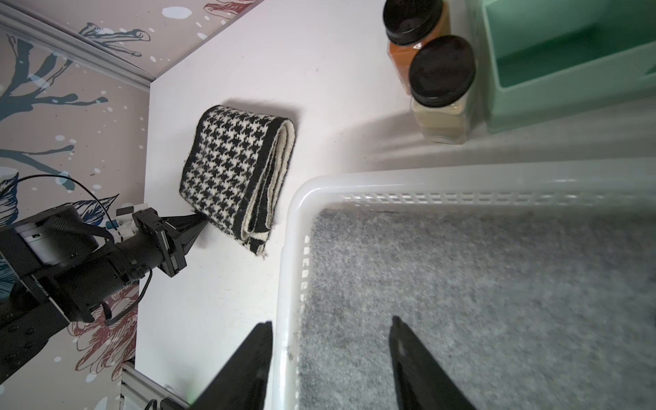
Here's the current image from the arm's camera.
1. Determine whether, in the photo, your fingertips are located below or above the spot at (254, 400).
Above
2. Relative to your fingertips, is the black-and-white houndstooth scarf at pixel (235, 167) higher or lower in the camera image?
Higher
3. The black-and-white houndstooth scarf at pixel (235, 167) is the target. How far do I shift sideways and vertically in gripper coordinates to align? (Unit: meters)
Left: 0.147 meters; down: 0.025 meters
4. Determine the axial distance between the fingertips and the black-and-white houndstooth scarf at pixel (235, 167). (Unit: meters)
About 0.281 meters
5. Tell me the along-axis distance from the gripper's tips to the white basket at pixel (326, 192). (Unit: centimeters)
About 11.9 centimeters
